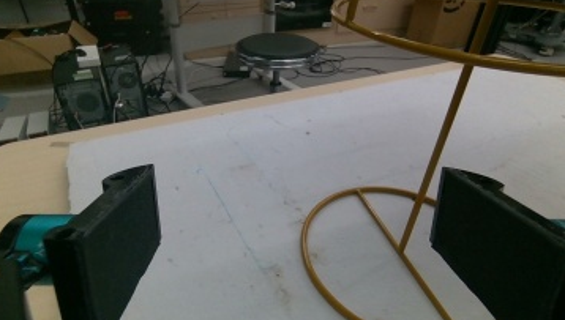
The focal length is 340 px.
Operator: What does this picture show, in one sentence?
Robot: It shows a gripper's view of a gold wire stand on a pale tabletop, with a cluttered room behind it.
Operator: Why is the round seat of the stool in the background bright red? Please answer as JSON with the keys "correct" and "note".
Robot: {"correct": false, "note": "The round stool seat in the background is black, not bright red."}
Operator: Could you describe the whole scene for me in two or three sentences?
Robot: Two dark gripper fingers reach in from the left and right over a table with a marked, pale surface. A gold-coloured wire frame with rings at its top and bottom stands on the right side of the table. Behind it, the room holds a round black stool, dark boxy equipment, cardboard boxes and cables on the floor.
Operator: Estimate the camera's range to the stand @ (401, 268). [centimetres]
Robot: 26.1 cm
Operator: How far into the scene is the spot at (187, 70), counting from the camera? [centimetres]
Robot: 236.2 cm
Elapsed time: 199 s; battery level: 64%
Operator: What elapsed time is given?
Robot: The elapsed time is 199 s.
